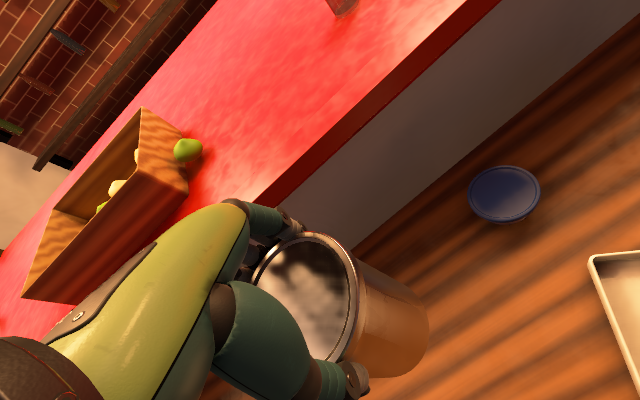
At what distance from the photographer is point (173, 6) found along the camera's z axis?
1.922 m

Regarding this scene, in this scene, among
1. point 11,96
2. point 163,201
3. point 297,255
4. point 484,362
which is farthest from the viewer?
point 11,96

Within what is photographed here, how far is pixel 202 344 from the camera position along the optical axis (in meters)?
0.077

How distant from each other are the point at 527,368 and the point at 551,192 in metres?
0.286

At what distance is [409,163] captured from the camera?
0.729m

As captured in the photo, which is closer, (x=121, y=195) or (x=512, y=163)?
(x=512, y=163)

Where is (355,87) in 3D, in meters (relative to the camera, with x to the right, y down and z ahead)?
(0.056, -0.178, 0.452)

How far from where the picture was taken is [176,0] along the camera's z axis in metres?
1.908

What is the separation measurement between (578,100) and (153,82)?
1.578 meters

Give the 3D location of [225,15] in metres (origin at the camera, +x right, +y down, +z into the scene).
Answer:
(-0.382, -0.745, 1.157)

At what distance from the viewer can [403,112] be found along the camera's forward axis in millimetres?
613

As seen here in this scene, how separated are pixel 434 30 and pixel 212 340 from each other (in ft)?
1.546

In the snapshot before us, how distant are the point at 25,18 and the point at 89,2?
0.401 metres

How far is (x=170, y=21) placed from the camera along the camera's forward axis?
2.178 meters

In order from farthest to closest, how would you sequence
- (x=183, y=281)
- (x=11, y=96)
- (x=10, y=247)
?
1. (x=11, y=96)
2. (x=10, y=247)
3. (x=183, y=281)

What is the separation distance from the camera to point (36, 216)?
159.0cm

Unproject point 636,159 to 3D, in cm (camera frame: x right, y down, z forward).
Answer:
(49.5, -6.3, 44.8)

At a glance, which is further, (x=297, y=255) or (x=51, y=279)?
(x=51, y=279)

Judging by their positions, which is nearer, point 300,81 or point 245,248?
point 245,248

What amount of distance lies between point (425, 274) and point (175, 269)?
54.2 cm

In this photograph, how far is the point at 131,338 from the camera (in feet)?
0.218

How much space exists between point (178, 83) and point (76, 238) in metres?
0.739

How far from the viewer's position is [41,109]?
87.05 inches
